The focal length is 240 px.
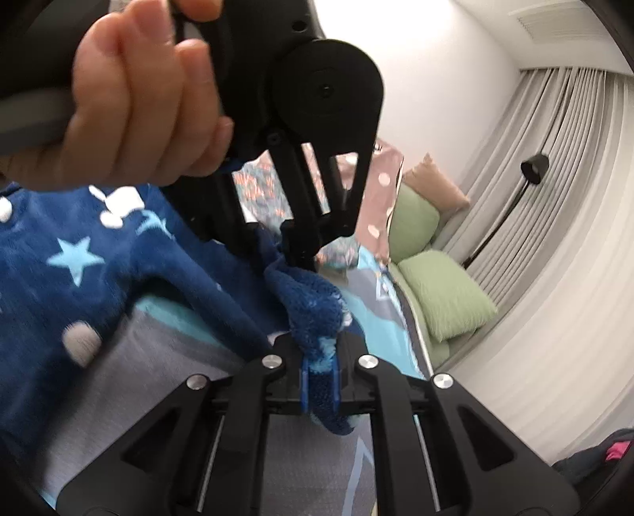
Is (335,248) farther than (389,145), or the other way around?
(389,145)

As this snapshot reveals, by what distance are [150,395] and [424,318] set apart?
0.909 meters

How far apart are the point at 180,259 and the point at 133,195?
0.429 ft

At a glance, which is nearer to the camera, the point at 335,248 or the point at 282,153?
the point at 282,153

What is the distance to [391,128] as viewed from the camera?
4.050 feet

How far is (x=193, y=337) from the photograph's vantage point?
0.527 ft

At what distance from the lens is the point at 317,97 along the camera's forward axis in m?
0.069

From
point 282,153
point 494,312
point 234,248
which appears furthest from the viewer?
point 494,312

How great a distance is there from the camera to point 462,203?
1204 millimetres

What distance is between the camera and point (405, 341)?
48.8 centimetres

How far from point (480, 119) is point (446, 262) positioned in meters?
1.088

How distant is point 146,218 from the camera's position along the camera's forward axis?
190mm

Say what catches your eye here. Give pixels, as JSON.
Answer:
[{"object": "navy star-print garment", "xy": [79, 254]}]

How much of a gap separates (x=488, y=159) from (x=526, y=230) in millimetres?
623

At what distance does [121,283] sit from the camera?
0.133 meters

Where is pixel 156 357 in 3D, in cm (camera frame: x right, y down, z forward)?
(-10.8, 7.0, 12.7)

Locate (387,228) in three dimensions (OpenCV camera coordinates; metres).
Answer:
(0.330, -0.118, 1.109)

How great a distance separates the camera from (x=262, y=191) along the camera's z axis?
307 mm
